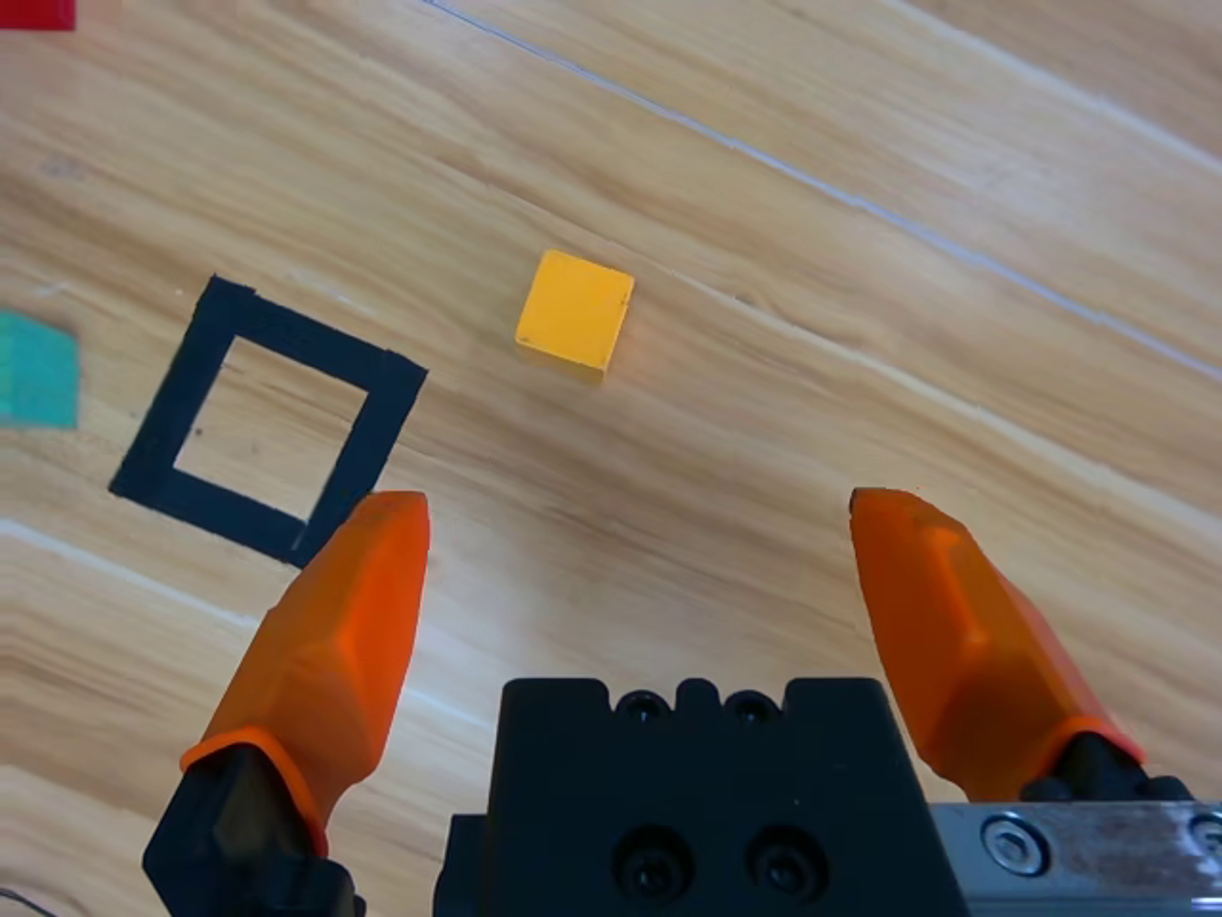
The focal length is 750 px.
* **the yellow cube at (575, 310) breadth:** 3.9 cm
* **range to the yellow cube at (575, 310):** 29.7 cm
